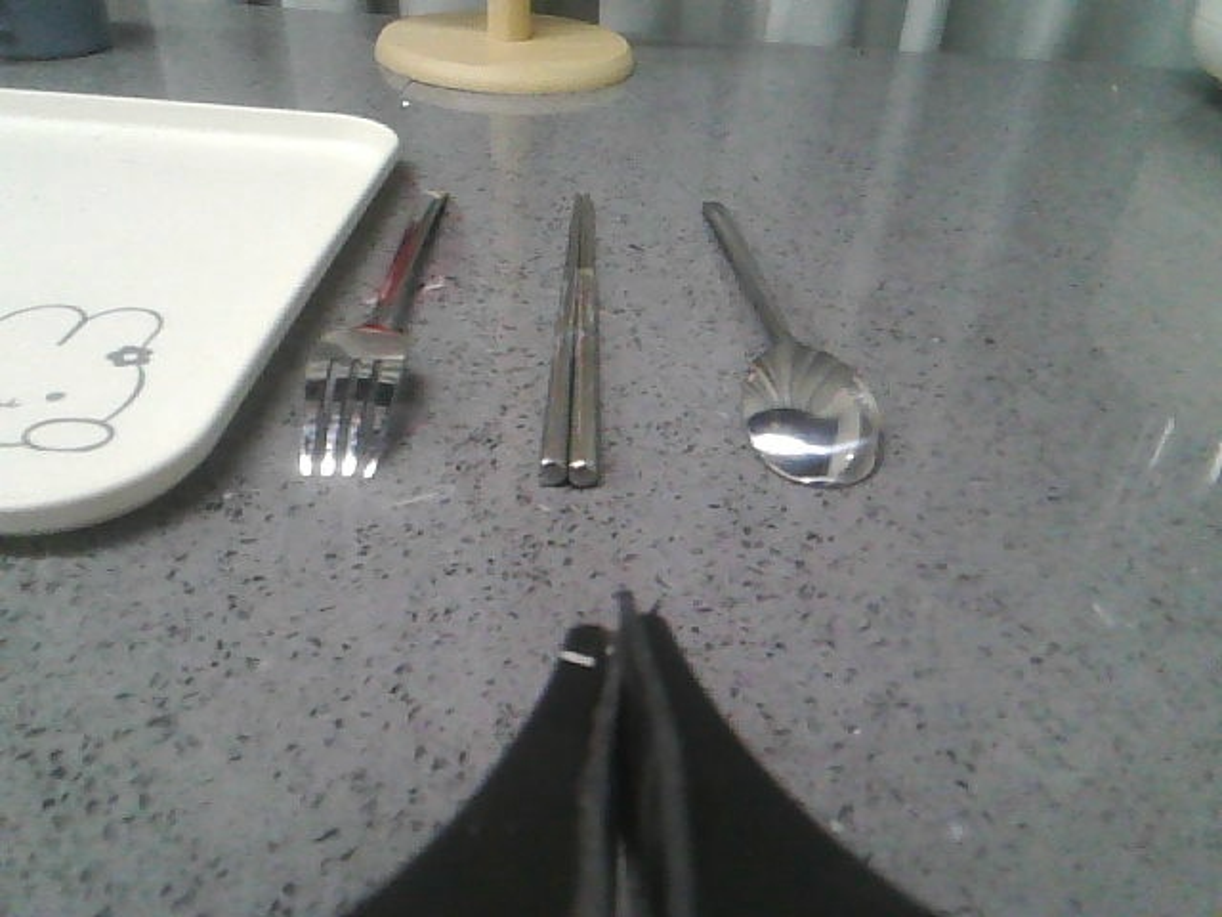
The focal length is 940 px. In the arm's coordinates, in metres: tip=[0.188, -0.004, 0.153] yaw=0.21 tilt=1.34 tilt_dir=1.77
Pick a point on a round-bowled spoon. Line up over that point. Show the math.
Round-bowled spoon: pixel (795, 373)
Spot straight below the gripper: (626, 910)
Offset right in the picture: about 0.050 m
Offset up in the picture: about 0.148 m
Picture right, in the arm's axes = (cos(yaw), sin(yaw)) = (cos(0.21), sin(0.21)) = (0.978, 0.208)
Picture up, in the arm's axes = (-sin(yaw), cos(yaw)) = (-0.208, 0.978)
Move = offset right * picture right + offset up * picture up = 0.050 * (0.978, 0.208) + 0.148 * (-0.208, 0.978) = (0.018, 0.155) m
New position = tip + move = (0.188, -0.004) + (0.018, 0.155) = (0.206, 0.151) m
Distance to move = sqrt(0.018^2 + 0.155^2) = 0.156 m
Lined up before moving (within 0.02 m)? 0.156 >= 0.02, so no
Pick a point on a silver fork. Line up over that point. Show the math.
Silver fork: pixel (369, 363)
Spot straight below the gripper: (626, 910)
Offset right in the picture: about -0.064 m
Offset up in the picture: about 0.133 m
Picture right, in the arm's axes = (cos(yaw), sin(yaw)) = (cos(0.21), sin(0.21)) = (0.978, 0.208)
Picture up, in the arm's axes = (-sin(yaw), cos(yaw)) = (-0.208, 0.978)
Move = offset right * picture right + offset up * picture up = -0.064 * (0.978, 0.208) + 0.133 * (-0.208, 0.978) = (-0.090, 0.117) m
New position = tip + move = (0.188, -0.004) + (-0.090, 0.117) = (0.098, 0.113) m
Distance to move = sqrt((-0.090)^2 + 0.117^2) = 0.148 m
Lined up before moving (within 0.02 m)? 0.148 >= 0.02, so no
